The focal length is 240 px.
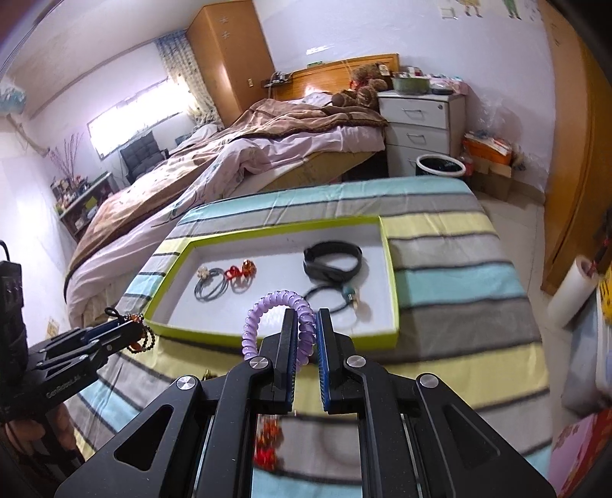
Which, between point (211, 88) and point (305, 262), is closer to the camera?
point (305, 262)

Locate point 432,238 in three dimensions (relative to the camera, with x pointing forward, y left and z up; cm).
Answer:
(25.8, -15.8, 2.3)

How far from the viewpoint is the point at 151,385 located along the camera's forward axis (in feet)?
0.649

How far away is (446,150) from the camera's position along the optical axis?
3.064ft

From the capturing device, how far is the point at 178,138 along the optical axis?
233.6 cm

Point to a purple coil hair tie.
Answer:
(277,313)

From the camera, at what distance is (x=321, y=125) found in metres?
1.015

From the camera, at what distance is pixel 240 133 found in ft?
5.277

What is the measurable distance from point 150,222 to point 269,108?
1656mm

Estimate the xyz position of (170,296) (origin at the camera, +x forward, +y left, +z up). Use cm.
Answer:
(28.4, 18.5, -5.4)

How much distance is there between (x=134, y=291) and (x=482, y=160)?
60.55 inches

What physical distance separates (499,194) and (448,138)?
0.495 meters

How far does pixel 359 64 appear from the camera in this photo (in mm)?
1251

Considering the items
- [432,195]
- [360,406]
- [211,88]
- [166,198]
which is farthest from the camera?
[211,88]

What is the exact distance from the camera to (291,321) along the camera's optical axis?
0.359 feet

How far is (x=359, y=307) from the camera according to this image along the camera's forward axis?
0.218m

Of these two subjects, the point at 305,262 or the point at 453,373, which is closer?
the point at 453,373

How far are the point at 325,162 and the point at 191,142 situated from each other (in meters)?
1.981
